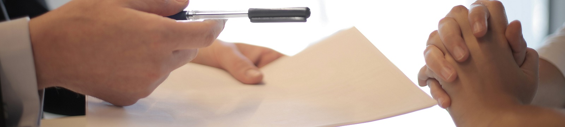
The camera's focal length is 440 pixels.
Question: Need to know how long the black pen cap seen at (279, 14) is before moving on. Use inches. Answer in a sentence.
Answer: The physical length of the black pen cap seen at (279, 14) comes to roughly 2.2 inches.

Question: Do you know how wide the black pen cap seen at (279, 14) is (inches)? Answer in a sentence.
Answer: To fit around the black pen cap seen at (279, 14), the fingers should spread 0.5 inches.

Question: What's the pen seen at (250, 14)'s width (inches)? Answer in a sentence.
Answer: Side to side, the width of the pen seen at (250, 14) is about 0.5 inches.

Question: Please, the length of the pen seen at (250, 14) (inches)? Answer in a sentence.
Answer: The overall length of the pen seen at (250, 14) works out to 5.2 inches.

